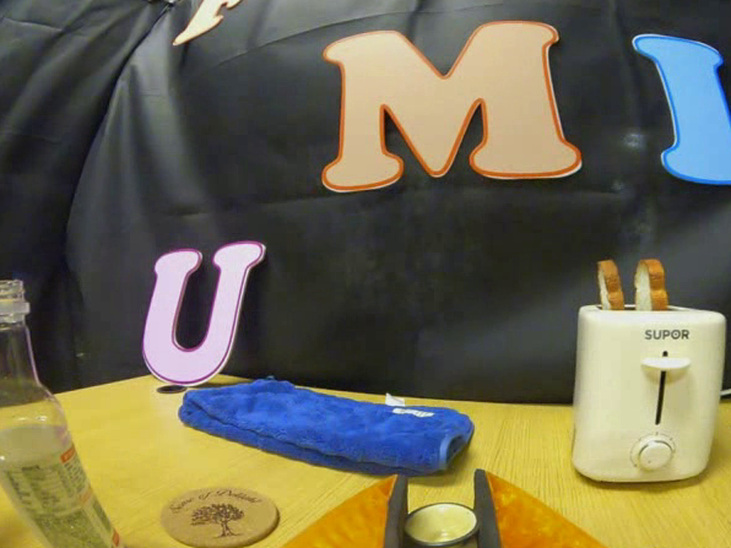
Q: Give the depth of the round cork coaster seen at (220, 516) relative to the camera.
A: 0.239 m.
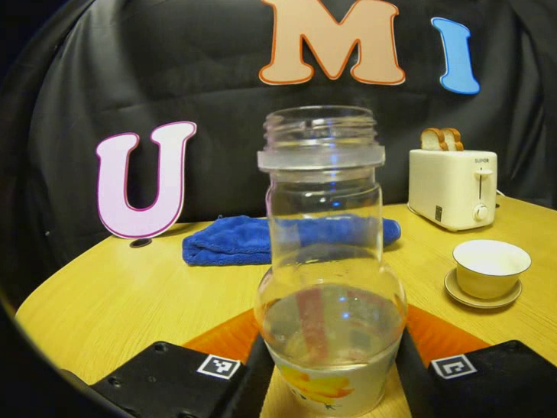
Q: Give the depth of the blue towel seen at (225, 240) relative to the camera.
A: 0.397 m.
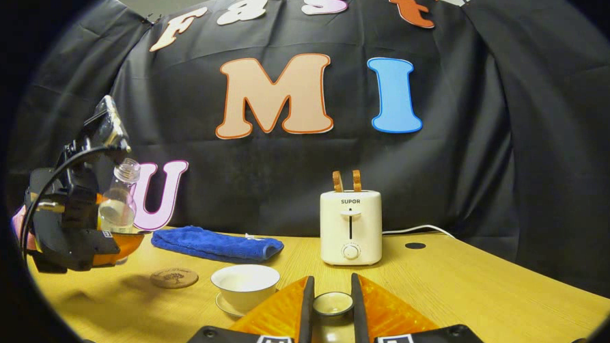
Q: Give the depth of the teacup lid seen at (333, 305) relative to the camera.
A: 0.108 m.
